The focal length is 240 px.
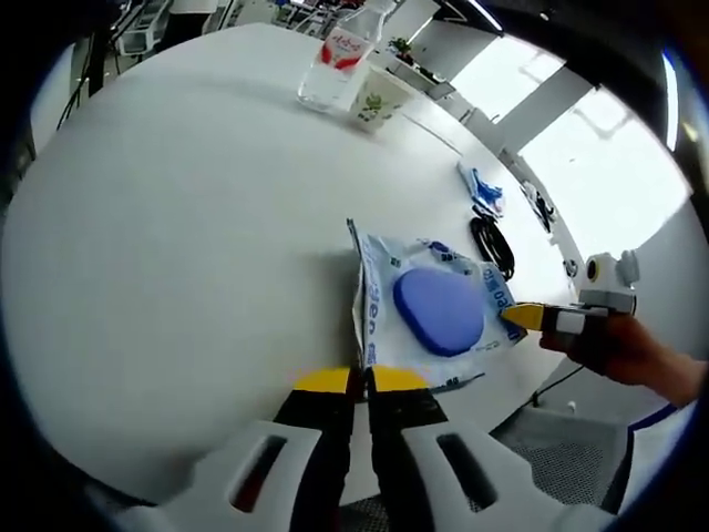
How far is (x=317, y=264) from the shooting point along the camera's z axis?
15.0cm

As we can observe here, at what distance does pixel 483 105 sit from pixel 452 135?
3.327 metres

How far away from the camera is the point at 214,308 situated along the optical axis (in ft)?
0.338

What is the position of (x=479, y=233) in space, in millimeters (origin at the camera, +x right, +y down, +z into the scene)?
(167, -44, 303)

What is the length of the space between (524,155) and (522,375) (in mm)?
3015

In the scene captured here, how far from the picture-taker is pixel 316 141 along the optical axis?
213 mm

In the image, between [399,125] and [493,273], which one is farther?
[399,125]

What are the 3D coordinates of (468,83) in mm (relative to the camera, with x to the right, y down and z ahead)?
(1866, -3176, 2878)

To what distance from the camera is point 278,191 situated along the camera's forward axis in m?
0.159

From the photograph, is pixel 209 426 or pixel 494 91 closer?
pixel 209 426

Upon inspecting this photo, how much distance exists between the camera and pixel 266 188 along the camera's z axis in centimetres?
15.4

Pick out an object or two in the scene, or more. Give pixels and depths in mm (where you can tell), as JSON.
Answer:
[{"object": "water bottle", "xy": [339, 62]}, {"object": "paper cup", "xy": [377, 102], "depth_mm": 239}, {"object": "clear wipes pack", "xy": [437, 310]}, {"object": "white round table", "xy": [166, 222], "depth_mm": 103}]

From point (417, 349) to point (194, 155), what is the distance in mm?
218

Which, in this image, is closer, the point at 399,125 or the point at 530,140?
the point at 399,125

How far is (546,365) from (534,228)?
68.1cm

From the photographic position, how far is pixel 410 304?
15.7cm

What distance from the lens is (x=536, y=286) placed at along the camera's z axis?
41.9 centimetres

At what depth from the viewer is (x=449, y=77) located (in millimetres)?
3189
